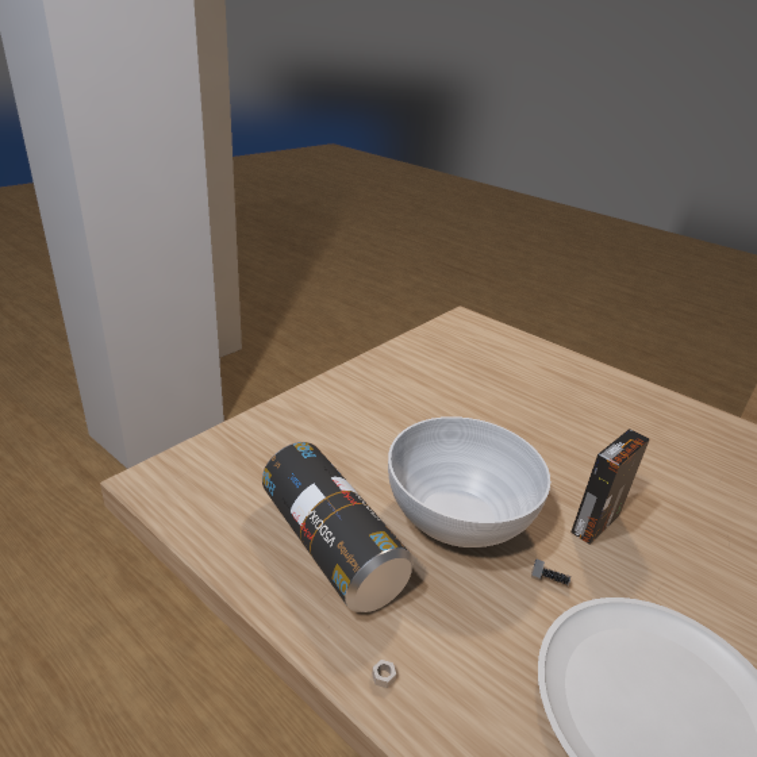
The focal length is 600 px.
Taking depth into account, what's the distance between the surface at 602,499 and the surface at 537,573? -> roughly 7.5 cm
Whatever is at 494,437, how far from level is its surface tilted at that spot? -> roughly 82°
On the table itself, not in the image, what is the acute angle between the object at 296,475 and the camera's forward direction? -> roughly 37°
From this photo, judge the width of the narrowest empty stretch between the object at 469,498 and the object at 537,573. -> roughly 2.2 cm
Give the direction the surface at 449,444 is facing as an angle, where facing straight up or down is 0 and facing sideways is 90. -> roughly 67°
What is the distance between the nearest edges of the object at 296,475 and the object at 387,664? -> roughly 3.3 cm
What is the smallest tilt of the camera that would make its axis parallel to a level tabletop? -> roughly 32°
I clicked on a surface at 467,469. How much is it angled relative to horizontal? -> roughly 46°
